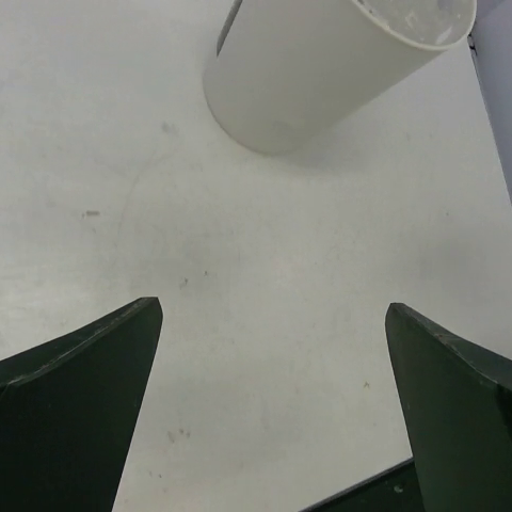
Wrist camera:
The gap between the jaw tips and the bin located at 309,75 is about 27.9 cm.
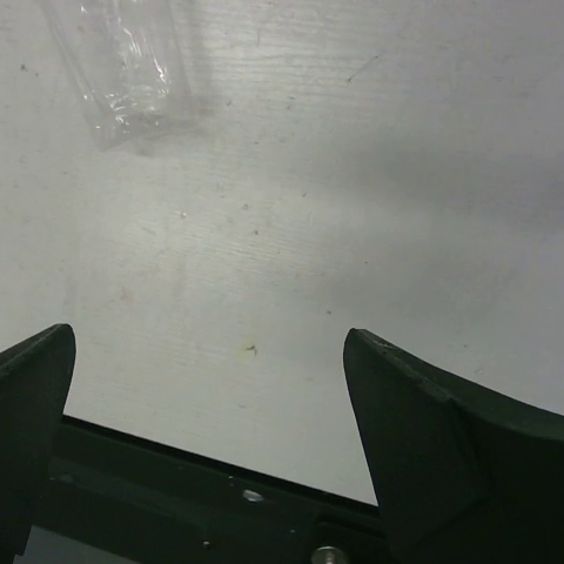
The gap between the jaw tips and the bottle located at 126,71 is about 21.6 cm.
